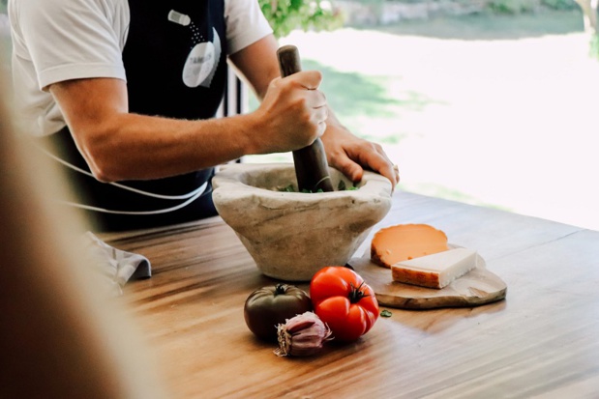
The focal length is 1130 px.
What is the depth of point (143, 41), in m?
1.930
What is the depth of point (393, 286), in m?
1.596
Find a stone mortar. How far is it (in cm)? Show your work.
Pixel: (297, 217)
Edge pixels: (216, 206), (380, 219)
Size in pixels = √((380 - 216)² + (219 - 206)²) = 165 px
Real size ≈ 23.6 cm
Distance = focal length · real size / size in pixels = 1130 · 23.6 / 165 = 161.6 cm
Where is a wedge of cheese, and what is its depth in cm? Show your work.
Pixel: (434, 268)
Edge pixels: (393, 276), (475, 260)
Size in pixels = √((475 - 393)² + (276 - 260)²) = 84 px
Real size ≈ 11.9 cm
Distance = focal length · real size / size in pixels = 1130 · 11.9 / 84 = 160.1 cm
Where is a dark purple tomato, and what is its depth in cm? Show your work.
Pixel: (274, 308)
Edge pixels: (247, 324), (305, 292)
Size in pixels = √((305 - 247)² + (324 - 292)²) = 66 px
Real size ≈ 8.4 cm
Distance = focal length · real size / size in pixels = 1130 · 8.4 / 66 = 143.8 cm
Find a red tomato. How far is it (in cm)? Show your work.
Pixel: (344, 301)
Edge pixels: (321, 269), (364, 333)
Size in pixels = √((364 - 321)² + (333 - 269)²) = 77 px
Real size ≈ 9.9 cm
Distance = focal length · real size / size in pixels = 1130 · 9.9 / 77 = 145.3 cm
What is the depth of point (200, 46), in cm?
201.8
